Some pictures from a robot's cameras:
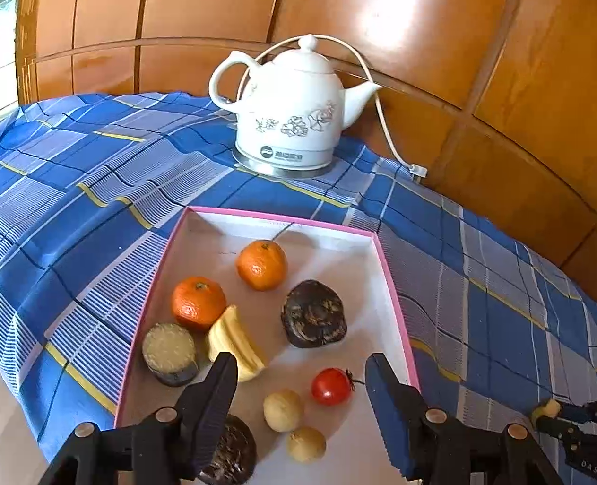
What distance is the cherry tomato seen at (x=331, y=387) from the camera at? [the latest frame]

Approximately 165 millimeters.

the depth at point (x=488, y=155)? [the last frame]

437 millimeters, roughly.

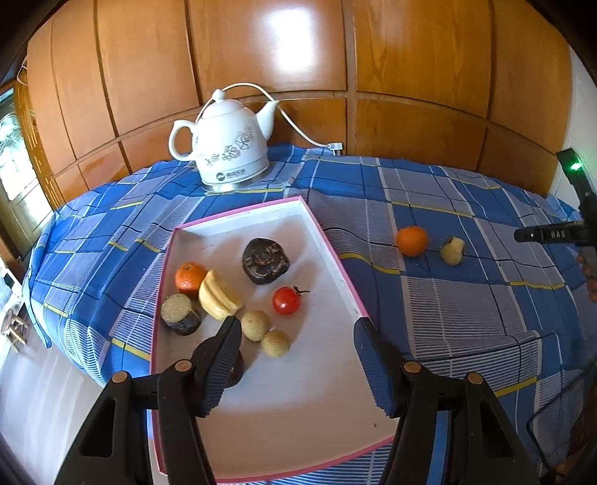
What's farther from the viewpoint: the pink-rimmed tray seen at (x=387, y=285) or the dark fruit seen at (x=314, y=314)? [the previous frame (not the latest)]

The pink-rimmed tray lies farther out.

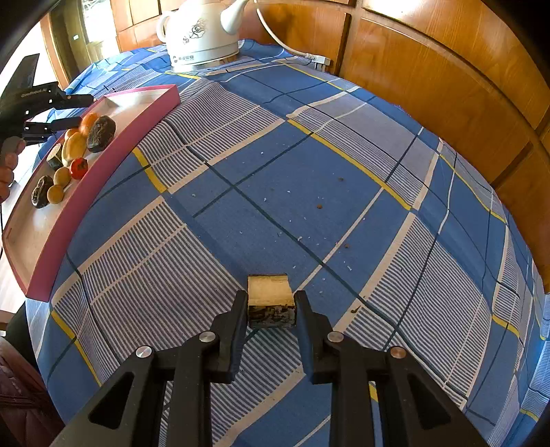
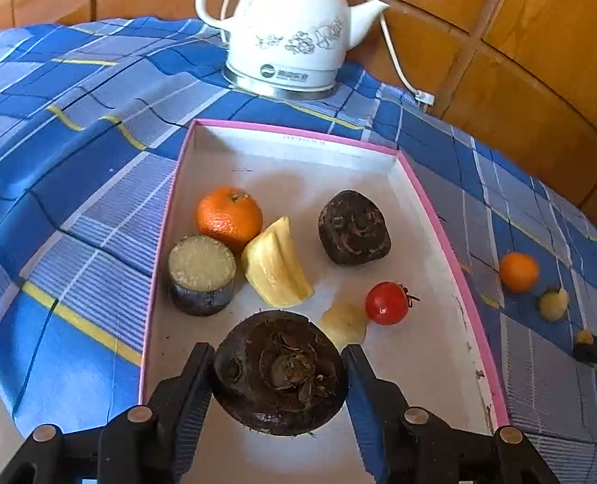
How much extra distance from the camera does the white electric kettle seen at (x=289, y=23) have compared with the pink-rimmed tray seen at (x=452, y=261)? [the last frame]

Around 96 millimeters deeper.

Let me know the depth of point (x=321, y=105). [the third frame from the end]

I'd say 453 millimeters.

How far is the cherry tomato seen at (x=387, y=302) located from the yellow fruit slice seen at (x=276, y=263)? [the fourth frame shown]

That's roughly 68 millimeters.

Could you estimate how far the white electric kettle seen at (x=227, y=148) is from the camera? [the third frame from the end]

I'd say 359 millimeters.

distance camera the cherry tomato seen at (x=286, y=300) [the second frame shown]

I'd estimate 201 millimeters.

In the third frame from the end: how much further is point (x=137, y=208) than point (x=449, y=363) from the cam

222 millimeters, approximately.

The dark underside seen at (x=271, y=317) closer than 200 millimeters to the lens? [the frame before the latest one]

yes

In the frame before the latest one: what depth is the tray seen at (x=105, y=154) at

Roughly 148 millimeters.

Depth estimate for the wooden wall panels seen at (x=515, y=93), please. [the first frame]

Maybe 349 millimeters.

